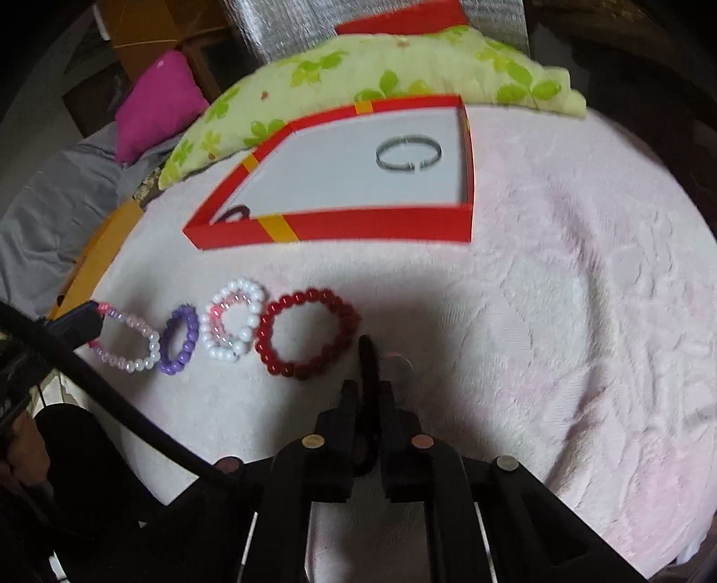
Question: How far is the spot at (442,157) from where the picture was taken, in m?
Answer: 0.221 metres.

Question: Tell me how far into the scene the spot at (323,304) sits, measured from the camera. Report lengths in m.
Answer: 0.169 metres.

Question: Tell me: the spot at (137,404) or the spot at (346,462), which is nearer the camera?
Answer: The spot at (346,462).

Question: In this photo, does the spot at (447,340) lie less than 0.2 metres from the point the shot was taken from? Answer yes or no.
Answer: Yes.

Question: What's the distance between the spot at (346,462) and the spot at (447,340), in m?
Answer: 0.086 metres.

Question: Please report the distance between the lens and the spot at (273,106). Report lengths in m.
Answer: 0.359 metres.

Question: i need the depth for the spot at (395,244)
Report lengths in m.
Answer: 0.180 metres.

